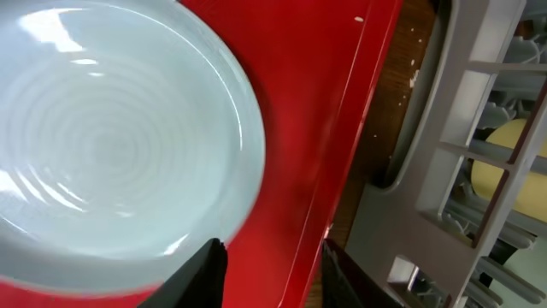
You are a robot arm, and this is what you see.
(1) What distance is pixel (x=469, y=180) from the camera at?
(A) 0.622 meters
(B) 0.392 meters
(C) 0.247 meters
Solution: (C) 0.247 meters
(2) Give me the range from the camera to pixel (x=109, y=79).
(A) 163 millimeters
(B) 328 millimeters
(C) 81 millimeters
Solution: (A) 163 millimeters
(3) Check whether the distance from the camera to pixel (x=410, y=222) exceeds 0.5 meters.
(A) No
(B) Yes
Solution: (A) No
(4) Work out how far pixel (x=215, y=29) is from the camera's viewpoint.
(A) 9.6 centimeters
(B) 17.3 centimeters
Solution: (B) 17.3 centimeters
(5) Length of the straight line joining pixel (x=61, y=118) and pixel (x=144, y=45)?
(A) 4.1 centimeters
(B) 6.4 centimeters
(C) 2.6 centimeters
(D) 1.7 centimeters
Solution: (B) 6.4 centimeters
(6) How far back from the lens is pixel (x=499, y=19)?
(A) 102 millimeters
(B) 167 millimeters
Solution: (B) 167 millimeters
